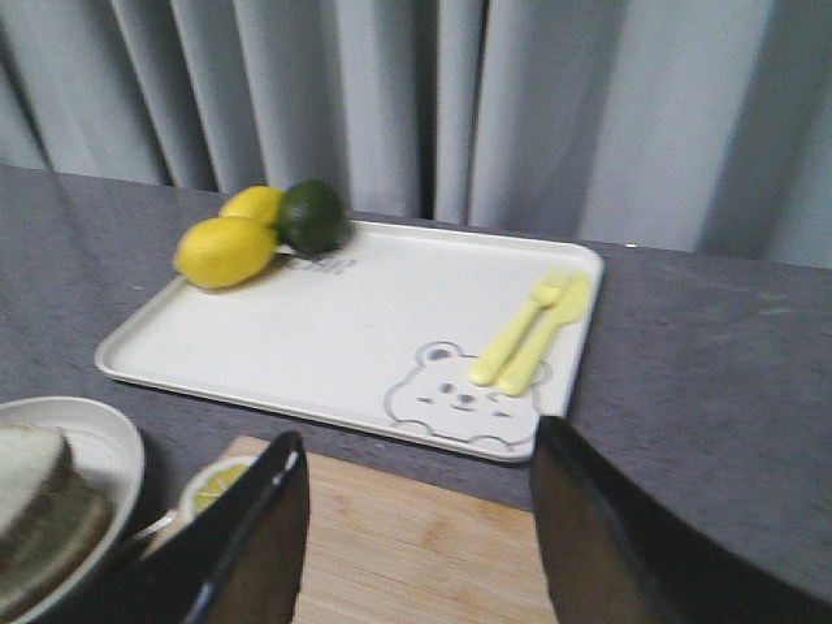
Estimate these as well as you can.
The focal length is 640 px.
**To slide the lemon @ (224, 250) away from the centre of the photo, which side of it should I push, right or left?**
right

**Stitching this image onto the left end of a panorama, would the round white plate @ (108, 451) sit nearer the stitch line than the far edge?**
no

